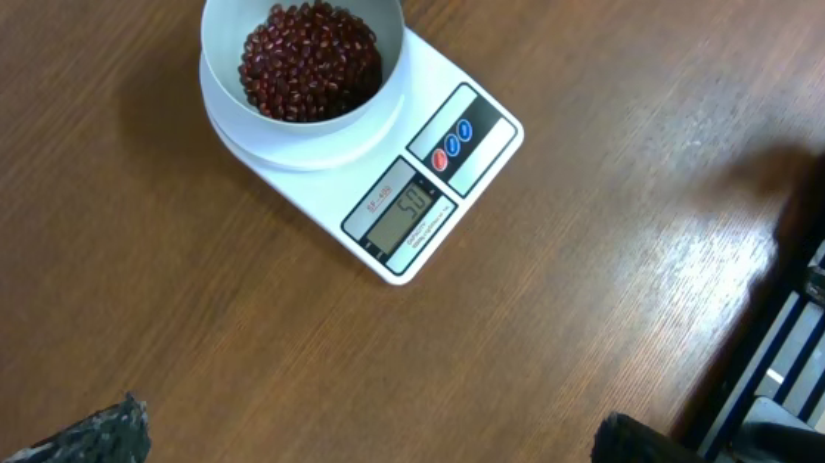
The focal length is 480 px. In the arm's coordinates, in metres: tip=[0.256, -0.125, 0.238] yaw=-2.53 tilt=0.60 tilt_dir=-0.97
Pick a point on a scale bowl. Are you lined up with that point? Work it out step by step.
Scale bowl: at (222, 53)
Going straight down, the gripper lands at: (374, 364)
Gap right in the picture ≈ -0.096 m
Gap up in the picture ≈ 0.192 m
Picture right, in the arm's axes = (cos(yaw), sin(yaw)) = (cos(-2.53), sin(-2.53)) = (-0.819, -0.574)
Picture up, in the arm's axes = (-sin(yaw), cos(yaw)) = (0.574, -0.819)
Move = gap right × picture right + gap up × picture up = -0.096 × (-0.819, -0.574) + 0.192 × (0.574, -0.819) = (0.189, -0.102) m
New position = tip + move = (0.256, -0.125) + (0.189, -0.102) = (0.445, -0.227) m
Length of the move = √(0.189² + (-0.102)²) = 0.215 m
Lined up (within 0.02 m)? 0.215 ≥ 0.02, so no
